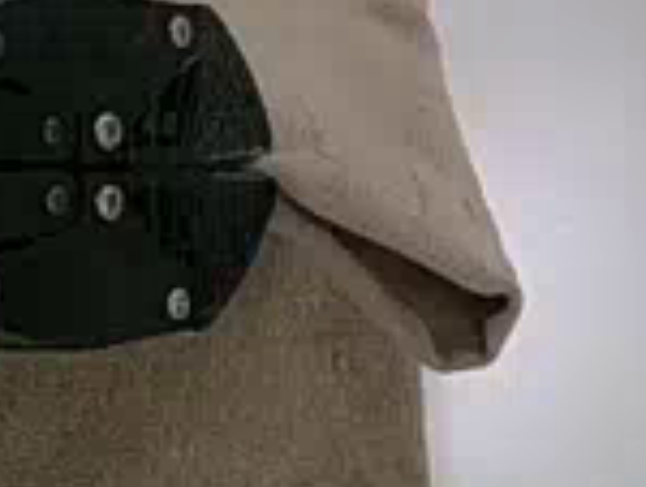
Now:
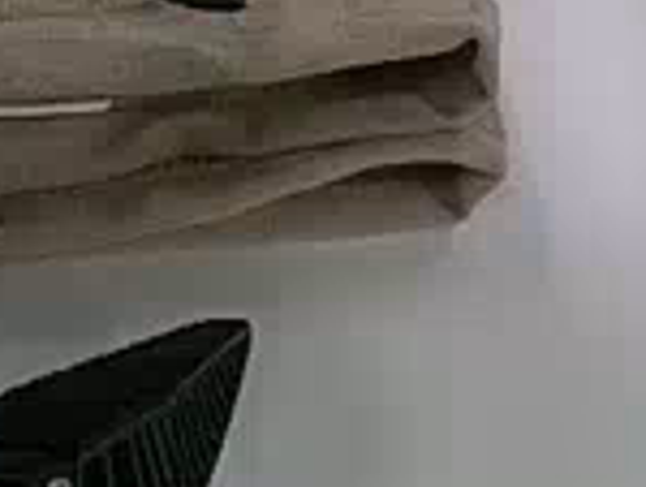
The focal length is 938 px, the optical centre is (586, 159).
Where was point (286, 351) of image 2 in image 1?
out of view
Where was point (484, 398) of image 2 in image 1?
out of view
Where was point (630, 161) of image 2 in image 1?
out of view
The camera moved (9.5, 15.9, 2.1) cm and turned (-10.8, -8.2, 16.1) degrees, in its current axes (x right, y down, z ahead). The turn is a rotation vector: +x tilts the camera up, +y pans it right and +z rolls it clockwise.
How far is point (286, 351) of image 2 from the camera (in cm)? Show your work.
Match in image 1: out of view, so can't triangulate
Depth ≈ 21.7 cm
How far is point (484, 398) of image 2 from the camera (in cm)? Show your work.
Match in image 1: out of view, so can't triangulate
Depth ≈ 23.2 cm
